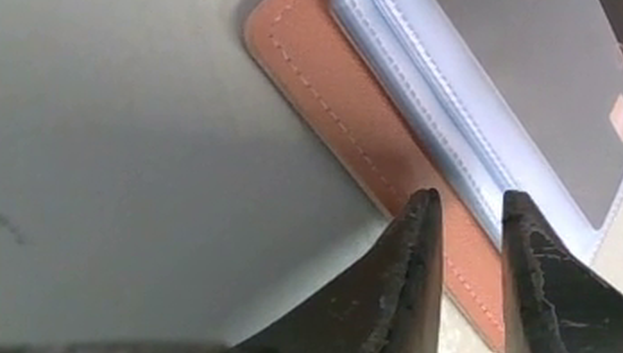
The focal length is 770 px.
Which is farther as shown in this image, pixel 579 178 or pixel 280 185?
pixel 579 178

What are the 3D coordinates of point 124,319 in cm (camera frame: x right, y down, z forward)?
(-2.6, 2.1, 12.4)

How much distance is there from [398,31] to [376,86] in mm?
12

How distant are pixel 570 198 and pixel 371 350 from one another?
4.23 inches

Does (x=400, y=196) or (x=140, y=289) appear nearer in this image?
(x=140, y=289)

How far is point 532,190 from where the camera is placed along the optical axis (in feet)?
0.53

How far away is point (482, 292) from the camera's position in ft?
0.55

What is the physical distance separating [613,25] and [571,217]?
0.160 feet

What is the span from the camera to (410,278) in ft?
0.33

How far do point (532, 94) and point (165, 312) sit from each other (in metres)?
0.08

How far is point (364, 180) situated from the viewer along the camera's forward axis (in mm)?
144

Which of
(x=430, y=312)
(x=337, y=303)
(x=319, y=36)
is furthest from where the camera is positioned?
(x=319, y=36)

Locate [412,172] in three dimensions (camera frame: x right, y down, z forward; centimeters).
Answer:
(2.0, -0.1, 14.9)

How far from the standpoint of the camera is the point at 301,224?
14.1cm

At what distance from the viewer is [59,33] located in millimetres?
112

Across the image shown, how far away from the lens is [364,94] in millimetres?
141

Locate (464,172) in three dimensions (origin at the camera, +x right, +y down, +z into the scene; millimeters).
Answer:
(31, -1, 151)

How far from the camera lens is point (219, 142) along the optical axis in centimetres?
12.9

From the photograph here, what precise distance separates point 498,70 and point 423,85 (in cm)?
1.9

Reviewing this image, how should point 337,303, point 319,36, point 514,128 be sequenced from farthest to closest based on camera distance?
point 514,128
point 319,36
point 337,303

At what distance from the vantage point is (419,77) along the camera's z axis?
141 millimetres

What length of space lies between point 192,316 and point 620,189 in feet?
0.36

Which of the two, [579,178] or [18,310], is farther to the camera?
[579,178]
